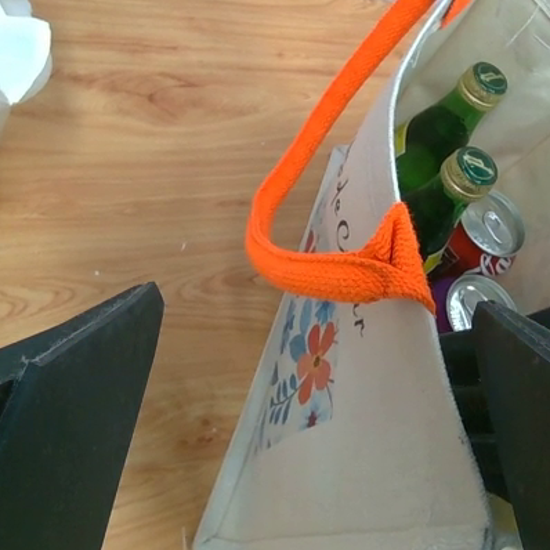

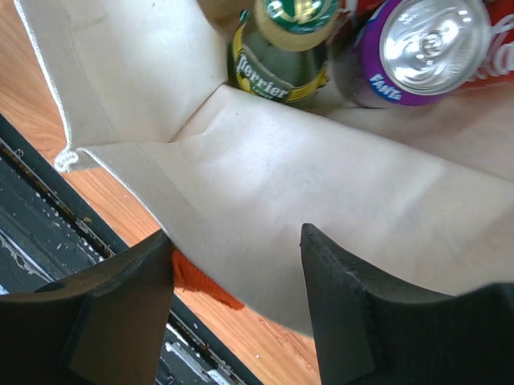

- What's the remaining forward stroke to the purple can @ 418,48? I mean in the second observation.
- 3.2 inches
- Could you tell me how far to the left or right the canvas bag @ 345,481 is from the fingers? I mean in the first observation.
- right by 0.4 inches
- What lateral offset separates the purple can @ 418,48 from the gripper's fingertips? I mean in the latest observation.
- right by 3.7 inches
